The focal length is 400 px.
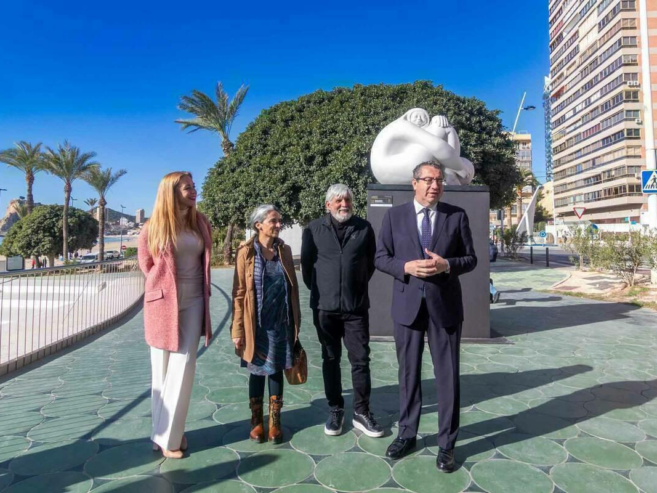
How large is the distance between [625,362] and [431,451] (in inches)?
129

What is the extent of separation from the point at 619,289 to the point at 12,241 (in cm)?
3791

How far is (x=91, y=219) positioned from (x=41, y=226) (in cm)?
464

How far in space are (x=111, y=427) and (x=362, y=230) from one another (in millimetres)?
2331

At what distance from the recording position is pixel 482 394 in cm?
356

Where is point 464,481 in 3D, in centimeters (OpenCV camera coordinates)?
(76, 132, 225)

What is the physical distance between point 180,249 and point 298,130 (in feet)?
52.4

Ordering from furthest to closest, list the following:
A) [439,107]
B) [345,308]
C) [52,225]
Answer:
[52,225]
[439,107]
[345,308]

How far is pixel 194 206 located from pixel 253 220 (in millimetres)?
388

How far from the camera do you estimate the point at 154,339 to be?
2.37 meters

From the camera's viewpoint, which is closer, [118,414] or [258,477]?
[258,477]

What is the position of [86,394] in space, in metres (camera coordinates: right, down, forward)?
(-2.22, 1.35, 3.55)

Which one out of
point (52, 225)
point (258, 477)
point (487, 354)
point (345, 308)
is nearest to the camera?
point (258, 477)

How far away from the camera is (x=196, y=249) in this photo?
2.50 meters

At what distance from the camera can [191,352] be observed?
2443 millimetres

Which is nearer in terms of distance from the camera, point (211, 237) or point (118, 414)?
point (211, 237)

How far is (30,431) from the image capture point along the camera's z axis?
278 cm

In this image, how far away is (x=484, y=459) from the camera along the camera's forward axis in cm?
249

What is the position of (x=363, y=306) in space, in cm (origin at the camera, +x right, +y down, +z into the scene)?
(24, 41, 272)

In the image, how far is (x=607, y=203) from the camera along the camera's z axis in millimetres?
55004

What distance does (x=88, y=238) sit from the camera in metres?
33.9

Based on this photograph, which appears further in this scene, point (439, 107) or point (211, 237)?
point (439, 107)

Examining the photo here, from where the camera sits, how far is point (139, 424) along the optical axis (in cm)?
292
